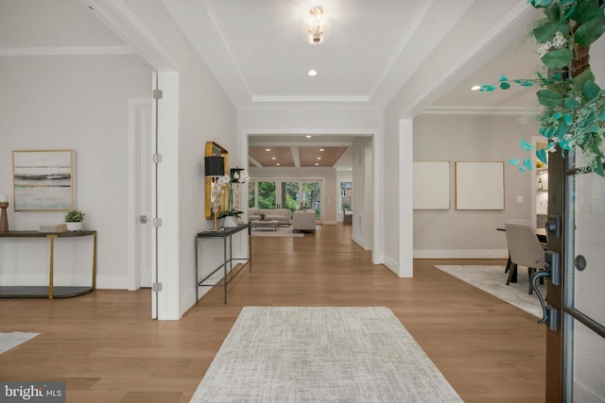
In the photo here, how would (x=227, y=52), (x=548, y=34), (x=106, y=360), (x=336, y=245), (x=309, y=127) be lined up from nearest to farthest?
(x=548, y=34) → (x=106, y=360) → (x=227, y=52) → (x=309, y=127) → (x=336, y=245)

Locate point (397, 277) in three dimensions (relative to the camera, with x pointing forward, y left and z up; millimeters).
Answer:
(4355, -1383, -1101)

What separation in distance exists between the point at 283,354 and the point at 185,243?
4.87 feet

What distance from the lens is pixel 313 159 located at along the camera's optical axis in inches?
456

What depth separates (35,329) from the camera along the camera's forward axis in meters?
2.58

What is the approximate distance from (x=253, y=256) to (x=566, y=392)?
205 inches

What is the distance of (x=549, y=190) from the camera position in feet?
4.40

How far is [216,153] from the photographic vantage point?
12.5ft

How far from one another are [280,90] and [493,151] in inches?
166

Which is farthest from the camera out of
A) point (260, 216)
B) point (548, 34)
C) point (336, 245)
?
point (260, 216)

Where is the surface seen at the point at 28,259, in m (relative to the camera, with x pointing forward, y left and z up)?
(3.73, 3.42, -0.72)

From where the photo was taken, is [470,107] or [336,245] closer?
[470,107]

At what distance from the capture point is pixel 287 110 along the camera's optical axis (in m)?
5.13

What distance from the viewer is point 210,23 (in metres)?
2.76

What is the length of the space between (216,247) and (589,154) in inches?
149

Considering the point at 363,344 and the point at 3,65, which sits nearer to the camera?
the point at 363,344

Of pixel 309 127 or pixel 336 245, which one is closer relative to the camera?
pixel 309 127

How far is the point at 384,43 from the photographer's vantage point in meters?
3.22

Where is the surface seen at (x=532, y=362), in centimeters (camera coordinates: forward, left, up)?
(208, -160, -112)

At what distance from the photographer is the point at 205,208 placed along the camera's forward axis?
3559mm

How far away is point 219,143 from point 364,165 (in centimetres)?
373

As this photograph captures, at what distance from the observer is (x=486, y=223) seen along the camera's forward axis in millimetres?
5699

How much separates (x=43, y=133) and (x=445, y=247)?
654 centimetres
